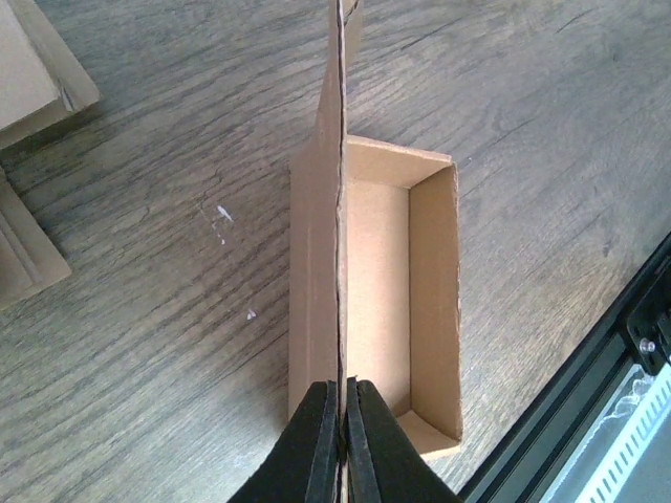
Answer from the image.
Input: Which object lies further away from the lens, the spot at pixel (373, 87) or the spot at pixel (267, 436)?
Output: The farther one is the spot at pixel (373, 87).
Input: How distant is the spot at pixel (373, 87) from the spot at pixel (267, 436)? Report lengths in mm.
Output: 249 millimeters or so.
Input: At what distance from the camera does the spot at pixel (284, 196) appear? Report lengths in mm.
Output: Close to 265 millimeters.
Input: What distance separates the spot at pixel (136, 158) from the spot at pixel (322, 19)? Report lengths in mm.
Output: Looks like 162 millimeters.
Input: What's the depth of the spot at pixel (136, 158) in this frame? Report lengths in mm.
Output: Maybe 230 millimeters.
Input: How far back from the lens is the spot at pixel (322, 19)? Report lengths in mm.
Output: Approximately 288 millimeters.
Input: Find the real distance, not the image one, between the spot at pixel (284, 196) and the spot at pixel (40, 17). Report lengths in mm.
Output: 156 millimeters or so.
